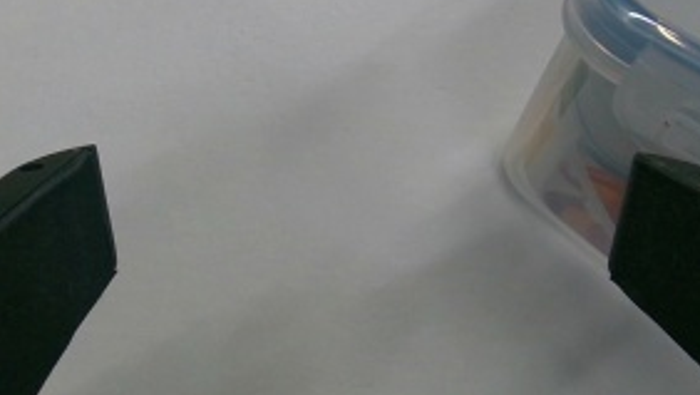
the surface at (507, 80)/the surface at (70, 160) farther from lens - The surface at (507, 80).
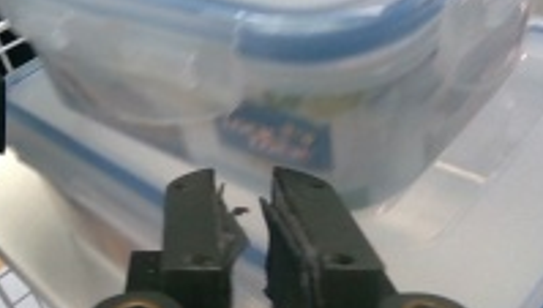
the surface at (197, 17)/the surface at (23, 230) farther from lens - The surface at (23, 230).
